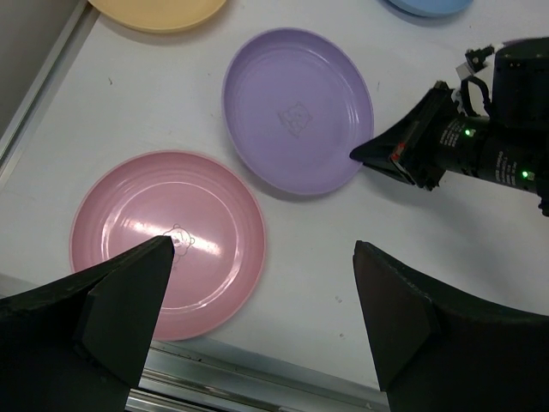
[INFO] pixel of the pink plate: 146,215
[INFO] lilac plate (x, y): 296,107
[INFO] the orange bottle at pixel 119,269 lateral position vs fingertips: Orange bottle not found
